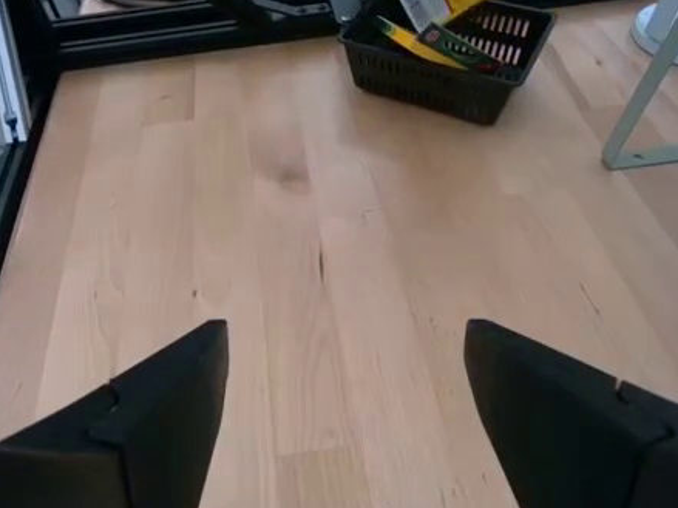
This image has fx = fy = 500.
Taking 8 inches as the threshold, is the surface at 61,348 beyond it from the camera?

Yes

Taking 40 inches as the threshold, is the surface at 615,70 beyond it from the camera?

No

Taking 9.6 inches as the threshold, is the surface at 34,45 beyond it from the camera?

Yes

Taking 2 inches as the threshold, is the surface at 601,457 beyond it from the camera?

Yes

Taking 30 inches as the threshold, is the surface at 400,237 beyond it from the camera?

No

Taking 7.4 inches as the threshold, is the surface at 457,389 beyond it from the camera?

Yes

